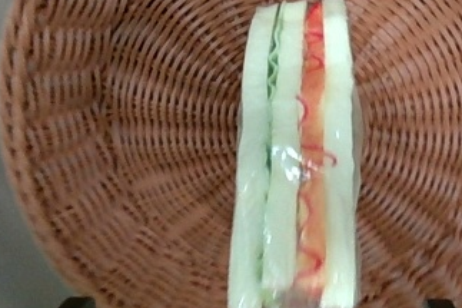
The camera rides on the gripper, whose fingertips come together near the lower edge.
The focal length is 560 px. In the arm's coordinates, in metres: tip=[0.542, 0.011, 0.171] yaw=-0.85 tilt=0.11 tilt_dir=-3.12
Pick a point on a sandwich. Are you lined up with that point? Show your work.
Sandwich: pixel (295, 165)
Where the gripper would land: (283, 228)
Error right in the picture ≈ 0.003 m
Error up in the picture ≈ 0.020 m
Picture right, in the arm's axes = (cos(yaw), sin(yaw)) = (cos(-0.85), sin(-0.85)) = (0.660, -0.751)
Picture up, in the arm's axes = (-sin(yaw), cos(yaw)) = (0.751, 0.660)
Move = error right * picture right + error up * picture up = 0.003 * (0.660, -0.751) + 0.020 * (0.751, 0.660) = (0.017, 0.011) m
Goal = tip + move = (0.542, 0.011) + (0.017, 0.011) = (0.559, 0.022) m
Length of the move = sqrt(0.017^2 + 0.011^2) = 0.02025 m
Lined up (within 0.02 m)? 0.02025 >= 0.02, so no
